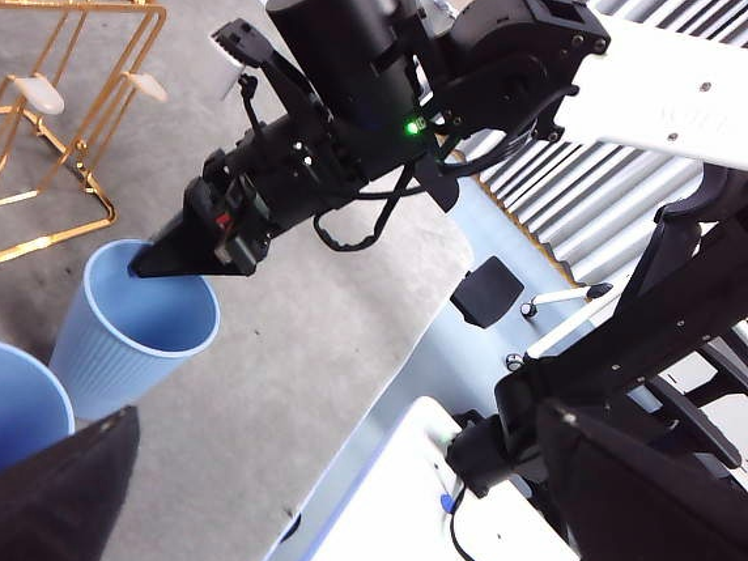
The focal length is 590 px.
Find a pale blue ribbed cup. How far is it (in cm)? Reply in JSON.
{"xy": [130, 353], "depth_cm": 33.5}
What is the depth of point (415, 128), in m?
0.32
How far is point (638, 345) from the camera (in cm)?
49.4
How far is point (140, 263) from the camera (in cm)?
37.5
